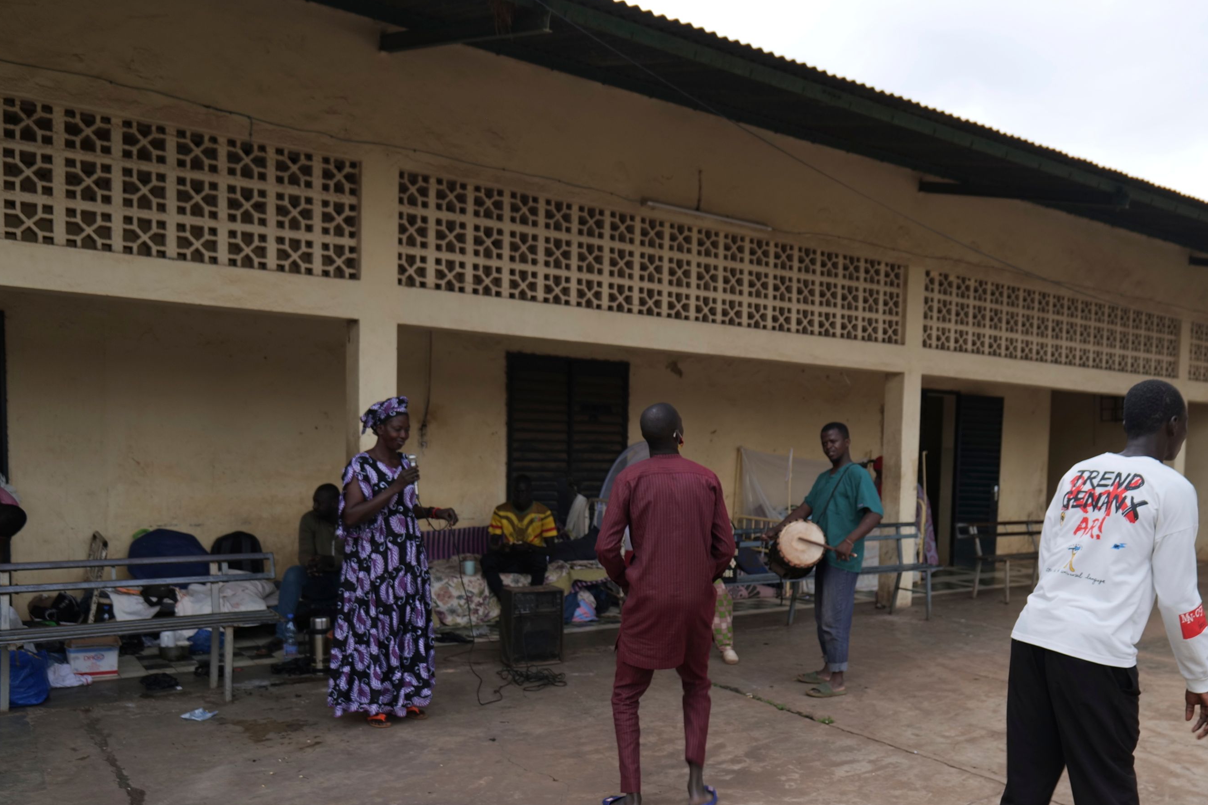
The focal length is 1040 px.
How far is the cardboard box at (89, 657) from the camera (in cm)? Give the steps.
Edge pixels: (66, 653), (119, 653)
Actual size ≈ 31.2 cm
Apparent size = 119 - 66 = 53 px
Depth = focal length * actual size / apparent size = 1040 * 31.2 / 53 = 612.2 cm
